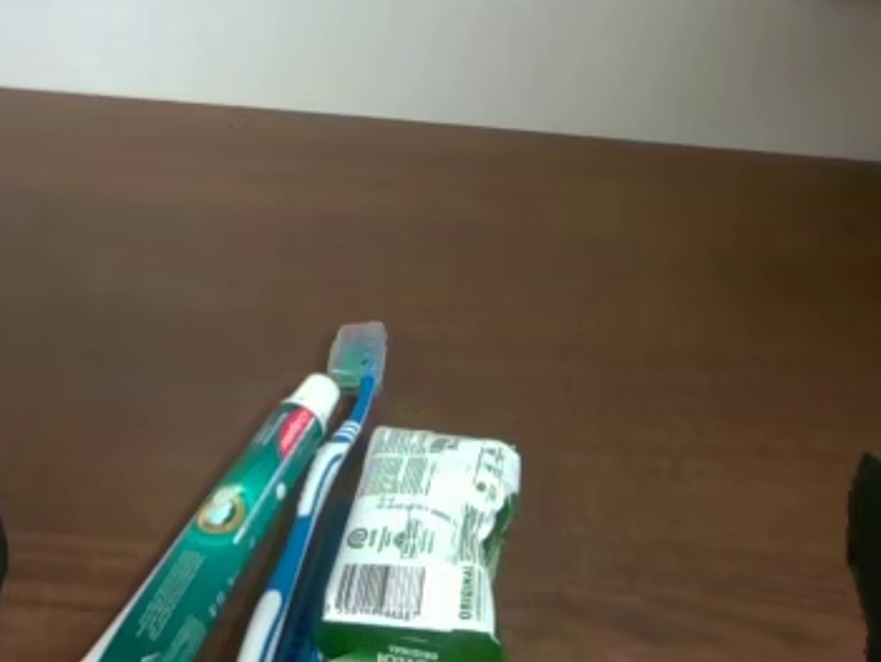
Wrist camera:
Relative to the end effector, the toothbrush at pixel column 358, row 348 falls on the left.
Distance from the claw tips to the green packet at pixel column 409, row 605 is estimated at 16.1 centimeters.
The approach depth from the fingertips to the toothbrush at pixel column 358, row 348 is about 23.5 centimeters.
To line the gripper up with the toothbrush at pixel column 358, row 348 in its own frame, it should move 1.7 centimeters left and 13.3 centimeters down.
